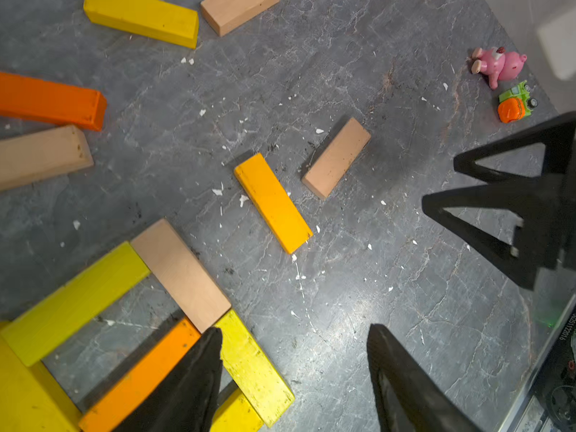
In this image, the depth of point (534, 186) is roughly 12 centimetres.
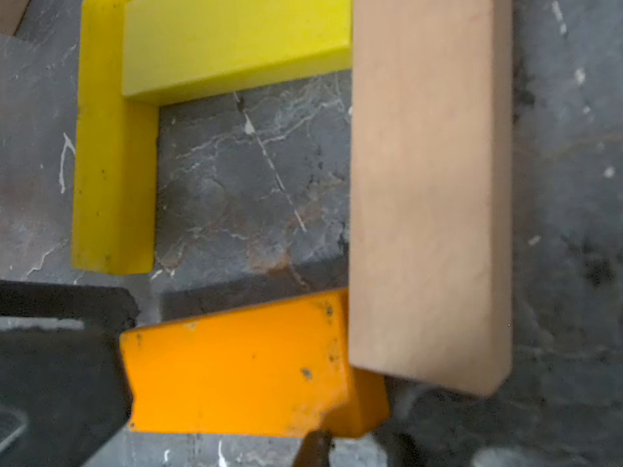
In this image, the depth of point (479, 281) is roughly 7 centimetres.
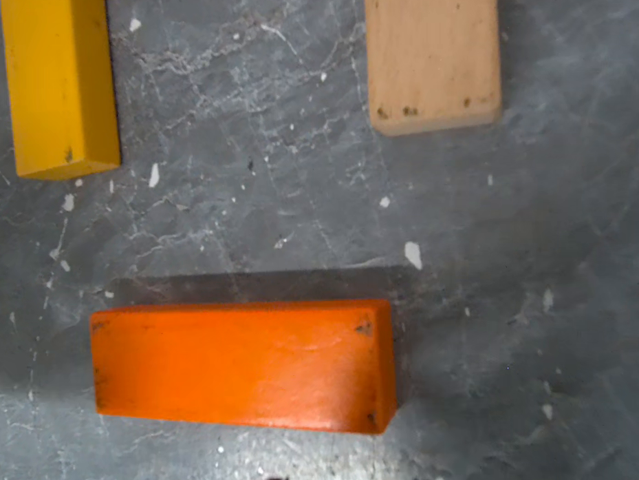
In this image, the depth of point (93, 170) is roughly 16 centimetres.
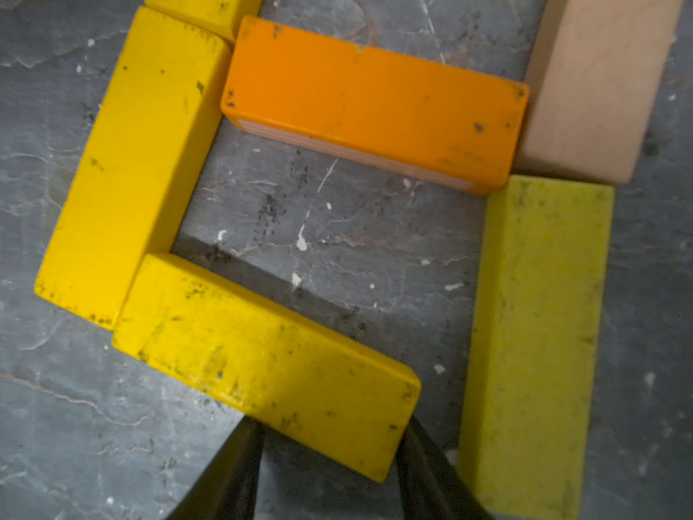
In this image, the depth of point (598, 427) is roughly 10 centimetres.
